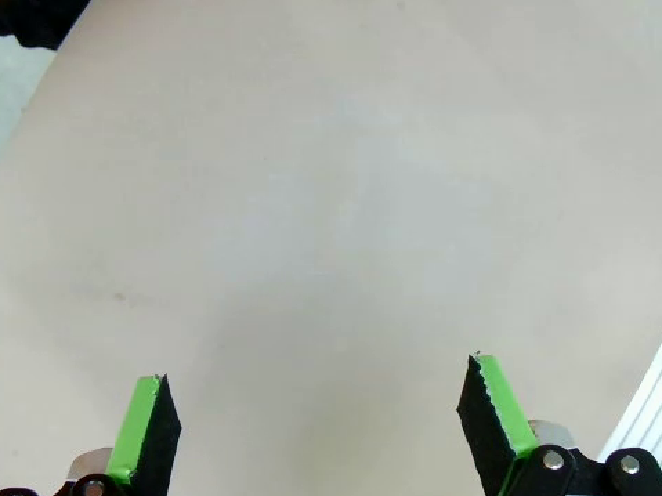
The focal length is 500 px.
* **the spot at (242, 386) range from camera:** 15 in
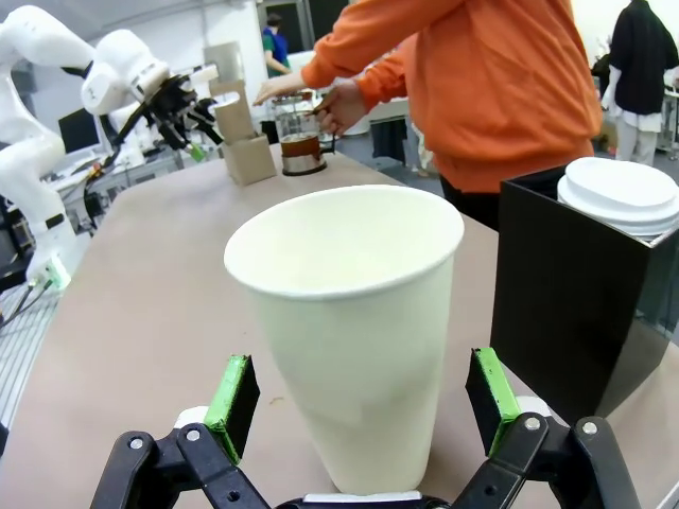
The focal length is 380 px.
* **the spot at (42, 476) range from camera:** 8 in
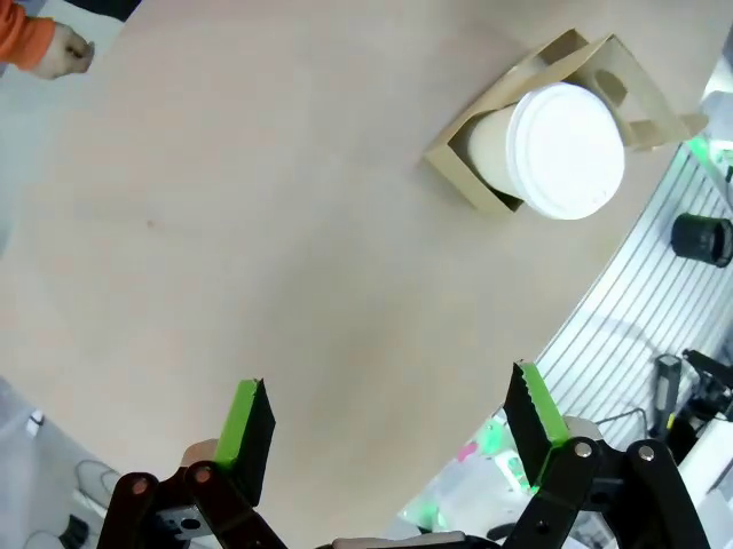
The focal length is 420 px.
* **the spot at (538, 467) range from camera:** 4 in
